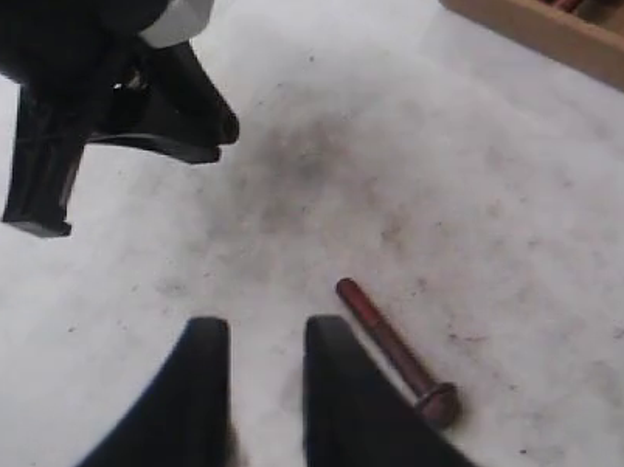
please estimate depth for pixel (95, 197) 425 mm
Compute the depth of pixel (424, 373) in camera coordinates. 317 mm
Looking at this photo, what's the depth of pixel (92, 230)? 417 mm
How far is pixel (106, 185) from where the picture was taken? 425 mm
